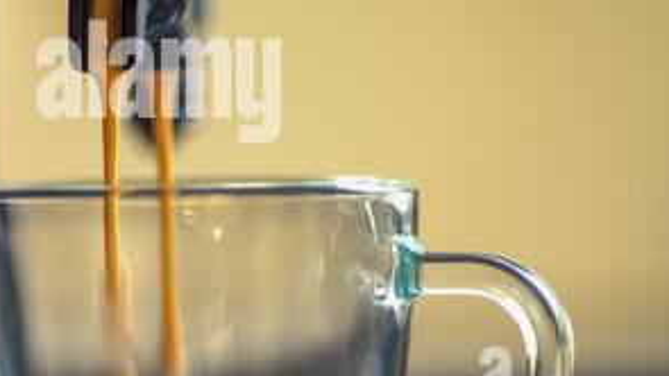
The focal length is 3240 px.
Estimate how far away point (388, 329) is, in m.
0.526
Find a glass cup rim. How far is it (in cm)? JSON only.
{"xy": [153, 191], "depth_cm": 50.8}
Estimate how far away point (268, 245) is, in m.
0.510
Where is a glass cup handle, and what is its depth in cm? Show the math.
Pixel: (515, 304)
Edge pixels: (416, 252), (572, 363)
Size in pixels = √((572 − 416)² + (363 − 252)²) = 191 px
True size ≈ 3.1 cm
Depth = focal length × true size / size in pixels = 3240 × 3.1 / 191 = 52.6 cm
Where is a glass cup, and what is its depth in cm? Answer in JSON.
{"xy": [227, 288], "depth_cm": 50.7}
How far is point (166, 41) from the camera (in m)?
0.526
